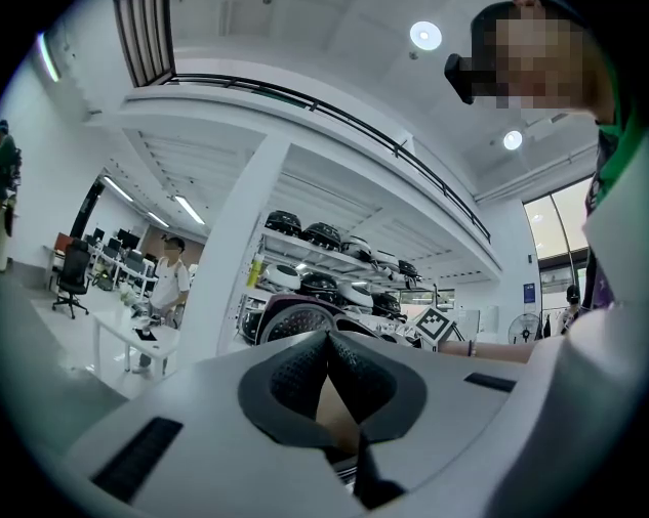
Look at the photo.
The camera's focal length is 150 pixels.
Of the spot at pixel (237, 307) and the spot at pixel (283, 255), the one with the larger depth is the spot at pixel (283, 255).
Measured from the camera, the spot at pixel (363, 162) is 1.38 m away.
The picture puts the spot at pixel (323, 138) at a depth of 1.26 m.
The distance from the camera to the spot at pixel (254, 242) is 1.01 m.
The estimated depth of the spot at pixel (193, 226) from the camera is 4.41 m.
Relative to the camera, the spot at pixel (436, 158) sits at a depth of 2.99 m.
